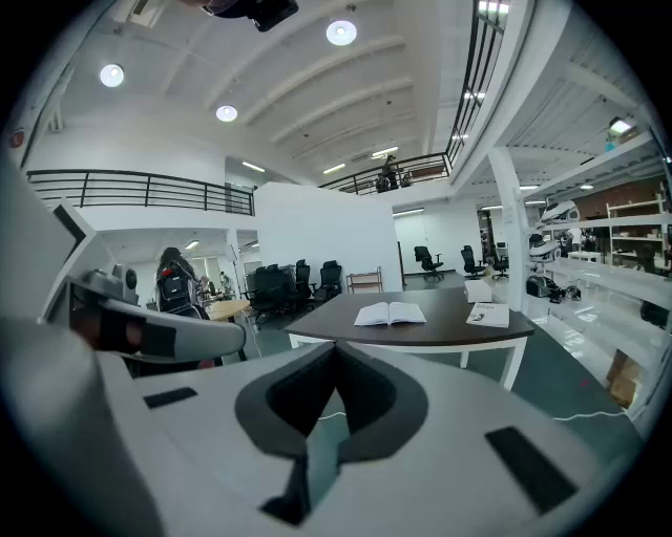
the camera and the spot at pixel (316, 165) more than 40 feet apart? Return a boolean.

false

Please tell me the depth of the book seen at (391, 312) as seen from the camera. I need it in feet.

2.9 feet

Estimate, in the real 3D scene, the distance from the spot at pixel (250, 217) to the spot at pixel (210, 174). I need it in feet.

6.3 feet

